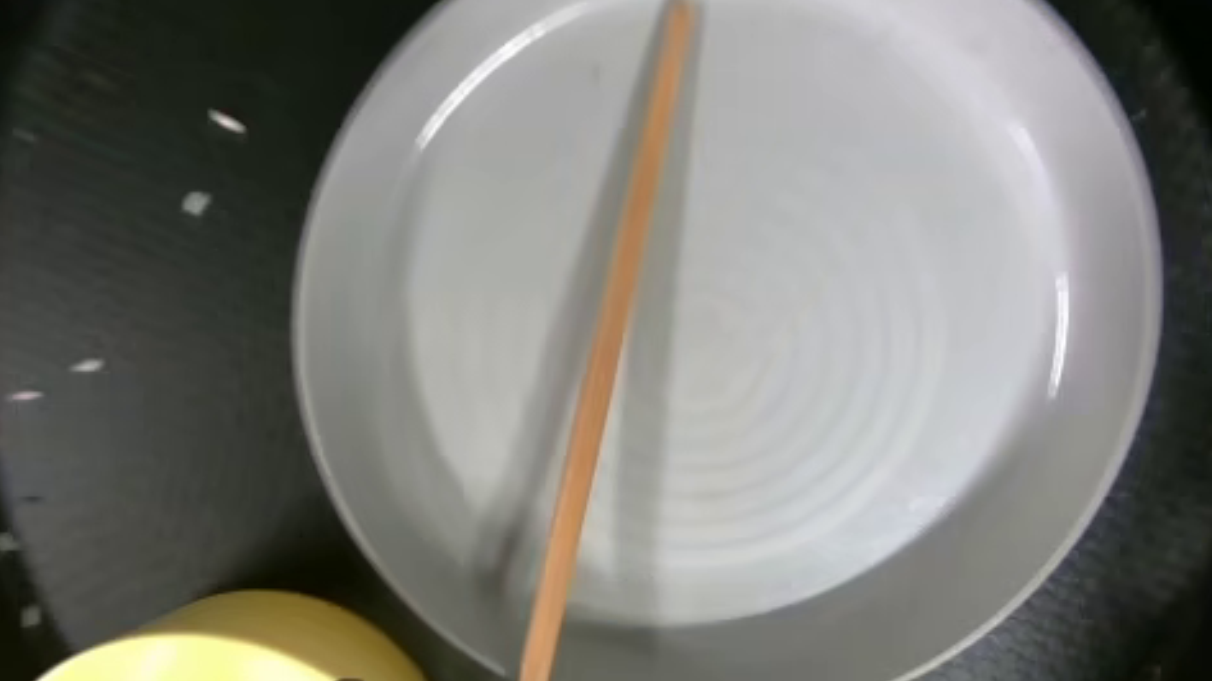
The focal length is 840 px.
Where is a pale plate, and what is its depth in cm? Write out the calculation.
Pixel: (895, 326)
Edges: (295, 343), (1154, 343)
Size in the image = 1154 - 295 = 859 px
Physical size ~ 18.6 cm
Distance from the camera = focal length * physical size / size in the image = 840 * 18.6 / 859 = 18.2 cm
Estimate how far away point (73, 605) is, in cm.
24.2
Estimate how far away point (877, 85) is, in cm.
17.9
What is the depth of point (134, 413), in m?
0.223
